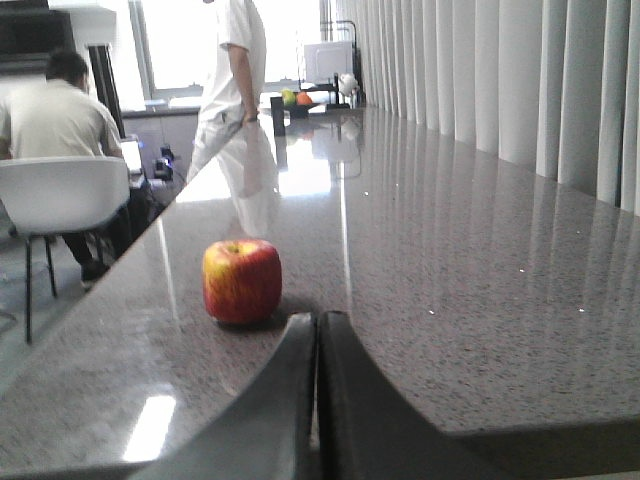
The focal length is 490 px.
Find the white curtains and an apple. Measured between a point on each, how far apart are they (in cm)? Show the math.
White curtains: at (560, 81), depth ≈ 83.1 cm
Apple: at (241, 282), depth ≈ 40.2 cm
Difference in the image plane ≈ 54.9 cm
Depth difference = 83.1 - 40.2 = 42.9 cm
Straight-line distance = sqrt(difference in the image plane^2 + depth difference^2) = sqrt(54.9^2 + 42.9^2) = 69.7 cm
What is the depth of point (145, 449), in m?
0.293
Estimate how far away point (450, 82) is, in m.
1.411
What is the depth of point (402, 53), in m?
1.965
